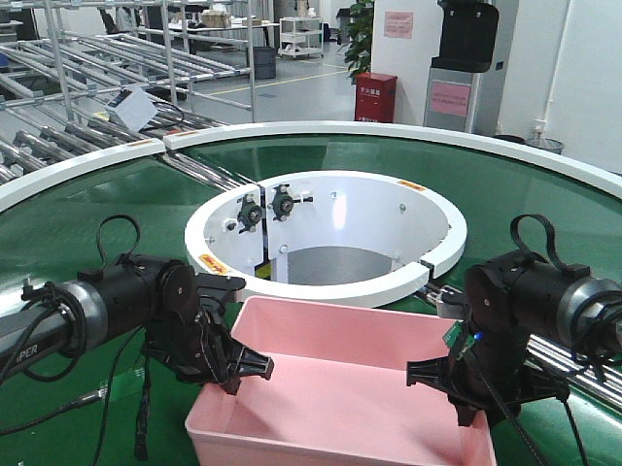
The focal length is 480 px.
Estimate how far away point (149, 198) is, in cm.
132.1
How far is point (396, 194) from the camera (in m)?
1.288
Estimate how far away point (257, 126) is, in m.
1.776
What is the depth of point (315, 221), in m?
1.398
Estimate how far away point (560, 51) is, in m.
3.277
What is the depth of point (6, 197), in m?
1.201
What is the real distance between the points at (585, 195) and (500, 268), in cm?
112.8
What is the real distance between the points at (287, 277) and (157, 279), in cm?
101.6
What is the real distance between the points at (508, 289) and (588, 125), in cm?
334.4
